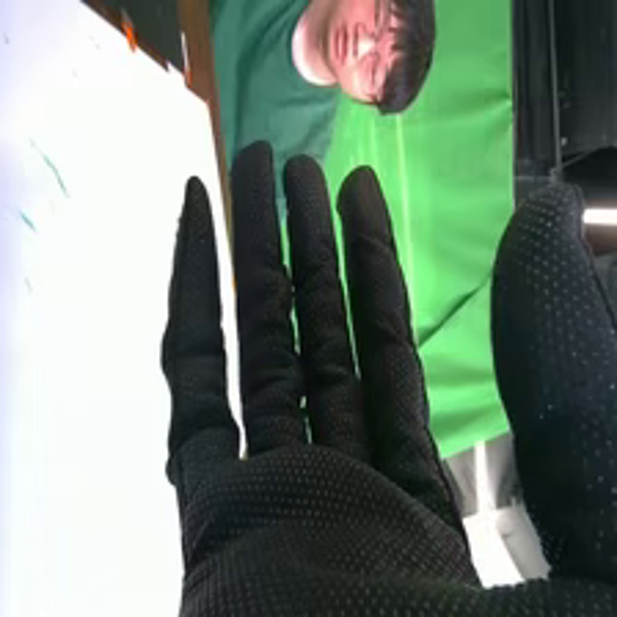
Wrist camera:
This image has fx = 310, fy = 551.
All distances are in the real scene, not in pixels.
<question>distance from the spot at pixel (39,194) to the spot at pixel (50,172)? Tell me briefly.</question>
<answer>The distance is about 1 centimeter.</answer>
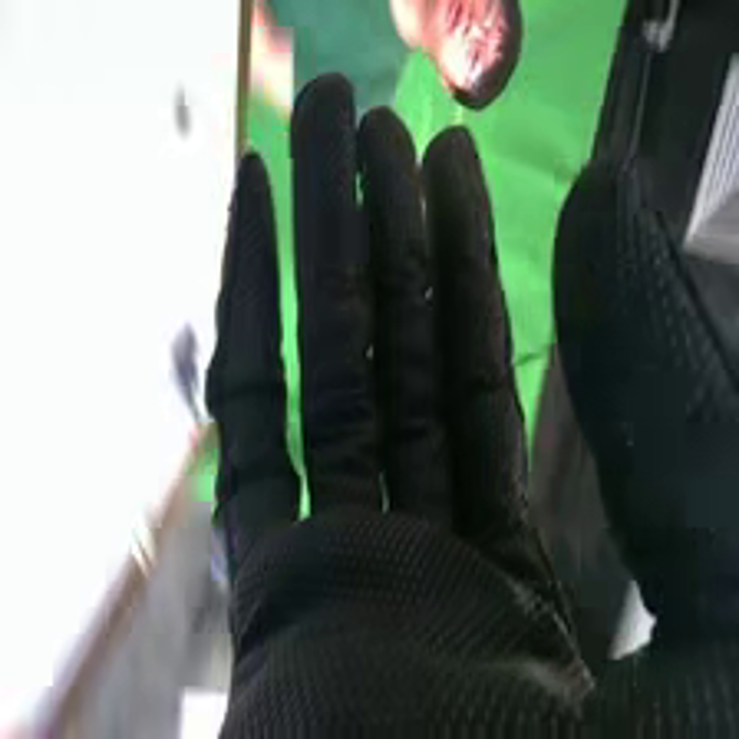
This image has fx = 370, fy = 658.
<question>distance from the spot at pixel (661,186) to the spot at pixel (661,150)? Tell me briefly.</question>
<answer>The distance is about 14 centimeters.</answer>
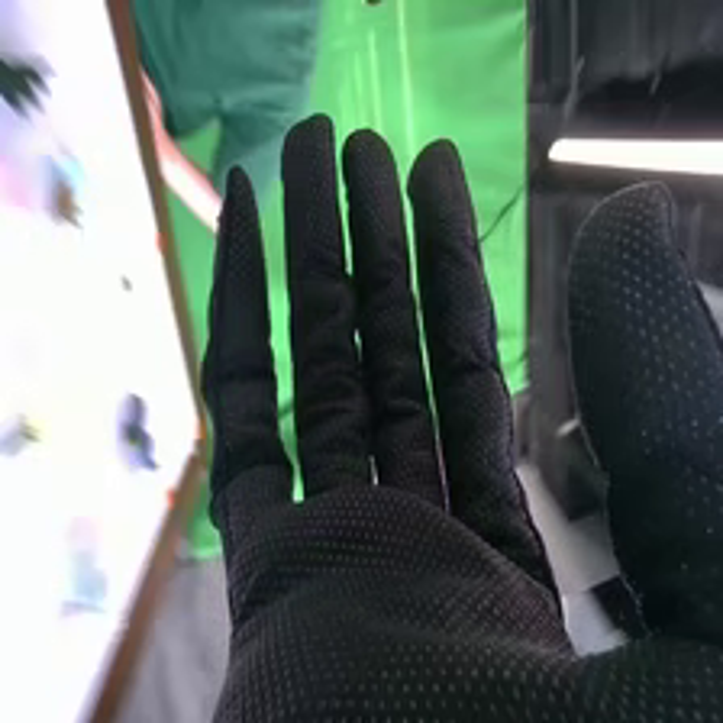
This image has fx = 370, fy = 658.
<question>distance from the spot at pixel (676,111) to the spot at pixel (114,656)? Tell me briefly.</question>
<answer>The distance is about 293 centimeters.</answer>
